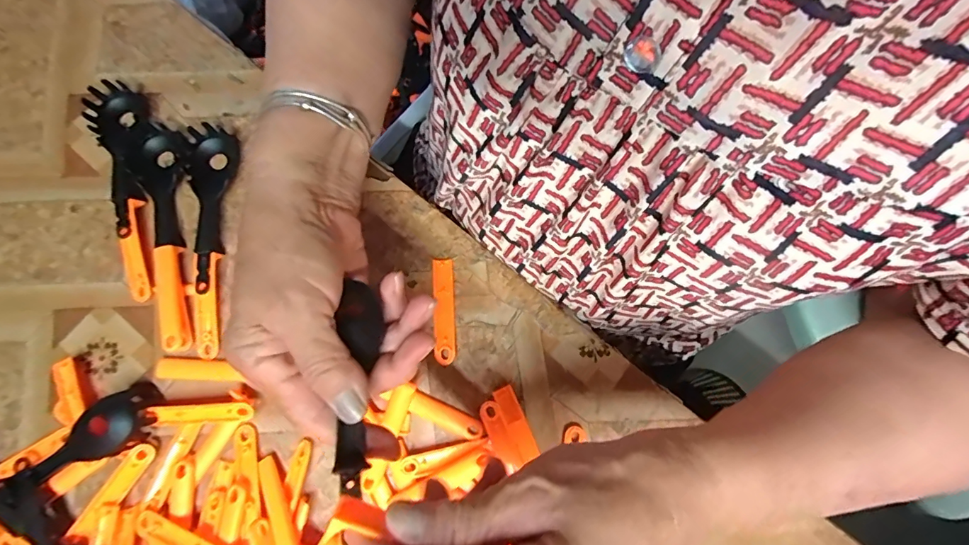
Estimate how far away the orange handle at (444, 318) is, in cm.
32.2
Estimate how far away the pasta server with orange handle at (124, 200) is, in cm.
33.5
